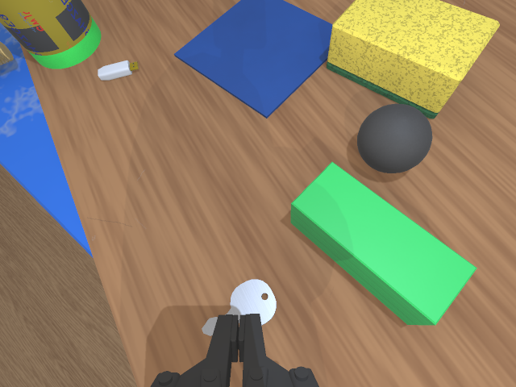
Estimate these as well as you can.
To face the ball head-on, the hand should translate 3.4 inches to the right and 3.0 inches up.
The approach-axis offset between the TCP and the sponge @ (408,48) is 3.8 inches.
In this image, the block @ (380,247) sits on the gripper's right.
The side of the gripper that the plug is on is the left.
